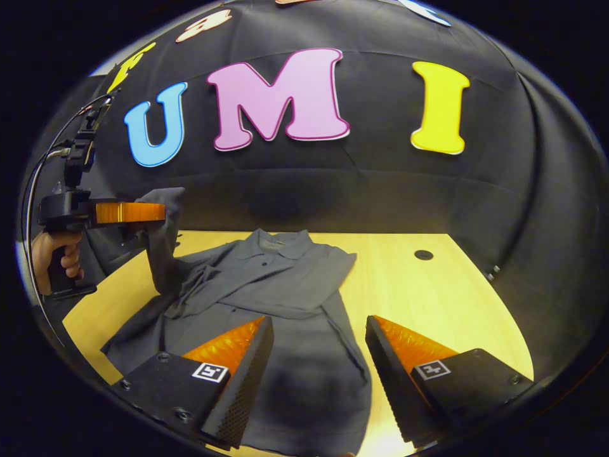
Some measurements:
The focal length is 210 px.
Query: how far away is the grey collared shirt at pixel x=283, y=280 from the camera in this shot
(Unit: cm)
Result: 41.8 cm
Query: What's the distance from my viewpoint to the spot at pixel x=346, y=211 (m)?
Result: 0.582 m
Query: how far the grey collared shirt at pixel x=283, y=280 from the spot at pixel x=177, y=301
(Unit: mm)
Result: 238 mm
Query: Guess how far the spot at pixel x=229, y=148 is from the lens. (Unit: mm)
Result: 502 mm
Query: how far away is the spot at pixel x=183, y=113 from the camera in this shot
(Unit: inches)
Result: 17.5 in
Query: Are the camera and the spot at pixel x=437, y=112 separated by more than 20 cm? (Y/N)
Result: Y
